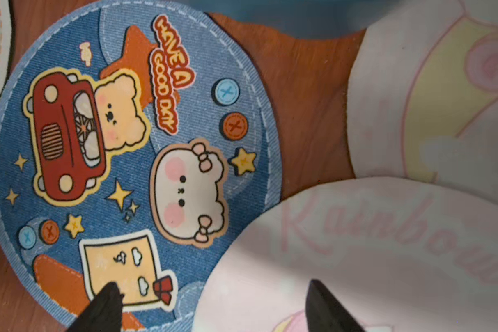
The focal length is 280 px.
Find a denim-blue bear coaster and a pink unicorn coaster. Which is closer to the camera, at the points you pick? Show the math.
Denim-blue bear coaster: at (136, 151), depth ≈ 15.2 cm
Pink unicorn coaster: at (484, 310), depth ≈ 11.5 cm
Depths: 11.5 < 15.2
Closer to the camera: pink unicorn coaster
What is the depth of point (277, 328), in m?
0.133
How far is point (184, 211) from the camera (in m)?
0.145
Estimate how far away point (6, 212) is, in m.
0.169
